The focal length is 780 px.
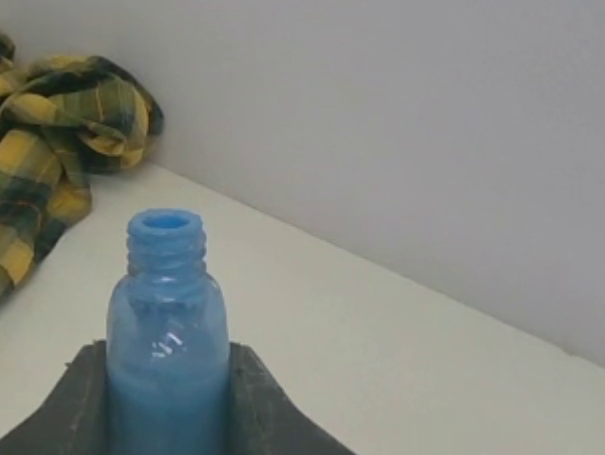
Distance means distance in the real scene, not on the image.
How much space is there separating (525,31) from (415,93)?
97 millimetres

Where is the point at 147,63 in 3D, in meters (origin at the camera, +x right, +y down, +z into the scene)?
(-0.157, -0.165, 0.782)

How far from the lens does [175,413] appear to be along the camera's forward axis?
0.120 meters

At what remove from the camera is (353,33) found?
2.151 feet

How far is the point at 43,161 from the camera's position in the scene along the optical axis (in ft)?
2.411

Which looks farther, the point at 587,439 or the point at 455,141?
the point at 455,141

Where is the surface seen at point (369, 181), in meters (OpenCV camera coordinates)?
(0.057, -0.040, 0.716)

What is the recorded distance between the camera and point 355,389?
622 millimetres

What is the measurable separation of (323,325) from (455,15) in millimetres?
265

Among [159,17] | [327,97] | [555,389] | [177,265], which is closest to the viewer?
[177,265]

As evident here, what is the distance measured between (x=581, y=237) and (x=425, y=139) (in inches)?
5.59

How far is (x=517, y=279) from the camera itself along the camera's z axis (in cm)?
68.6

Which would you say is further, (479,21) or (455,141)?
(455,141)

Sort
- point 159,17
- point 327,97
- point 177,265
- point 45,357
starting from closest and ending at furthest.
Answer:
point 177,265, point 45,357, point 327,97, point 159,17

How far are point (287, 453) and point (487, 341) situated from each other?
0.617 meters

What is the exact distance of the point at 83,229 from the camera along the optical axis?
2.415 ft

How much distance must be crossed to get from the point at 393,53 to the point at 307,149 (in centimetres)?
12.8

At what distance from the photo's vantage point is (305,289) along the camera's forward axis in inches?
27.97

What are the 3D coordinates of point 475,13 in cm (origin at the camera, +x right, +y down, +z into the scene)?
(12.2, -15.4, 60.0)

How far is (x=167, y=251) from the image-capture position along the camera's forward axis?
11.9cm

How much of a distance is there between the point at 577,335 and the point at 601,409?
6.7 cm

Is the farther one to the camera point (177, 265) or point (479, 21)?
point (479, 21)

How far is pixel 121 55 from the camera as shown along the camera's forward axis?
0.793 metres
